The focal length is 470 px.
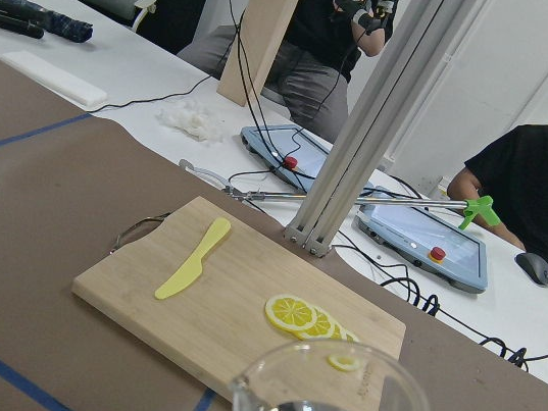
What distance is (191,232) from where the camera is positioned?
1.927 ft

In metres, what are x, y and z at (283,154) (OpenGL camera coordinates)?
(0.021, 0.118, -1.094)

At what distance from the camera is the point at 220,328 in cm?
48.3

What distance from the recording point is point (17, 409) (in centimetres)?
36.4

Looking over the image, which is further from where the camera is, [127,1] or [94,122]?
[127,1]

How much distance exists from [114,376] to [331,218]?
1.113 ft

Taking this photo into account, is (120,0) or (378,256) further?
(120,0)

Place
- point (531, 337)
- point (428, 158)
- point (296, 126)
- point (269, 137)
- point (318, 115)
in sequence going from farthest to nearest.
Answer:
point (428, 158)
point (318, 115)
point (296, 126)
point (269, 137)
point (531, 337)

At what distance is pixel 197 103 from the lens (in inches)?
45.03

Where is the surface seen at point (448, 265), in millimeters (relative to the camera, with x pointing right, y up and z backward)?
(365, -126, -979)

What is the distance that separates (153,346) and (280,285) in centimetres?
17.7

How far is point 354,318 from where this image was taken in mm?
577

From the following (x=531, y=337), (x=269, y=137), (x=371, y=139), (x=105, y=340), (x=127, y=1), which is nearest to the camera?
(x=105, y=340)

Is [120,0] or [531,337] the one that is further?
[120,0]

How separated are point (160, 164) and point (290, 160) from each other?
15.11 inches

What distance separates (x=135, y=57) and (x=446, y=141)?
170.2 centimetres

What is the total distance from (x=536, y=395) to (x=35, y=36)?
1.238 m

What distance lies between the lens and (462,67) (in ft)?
7.406

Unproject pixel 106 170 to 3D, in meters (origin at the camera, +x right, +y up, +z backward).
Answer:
(-0.229, 0.048, -0.652)

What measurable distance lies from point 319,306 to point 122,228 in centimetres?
25.5

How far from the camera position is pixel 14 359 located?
39.4 cm

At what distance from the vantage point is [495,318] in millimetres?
942

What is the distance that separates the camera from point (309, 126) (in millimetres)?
1473
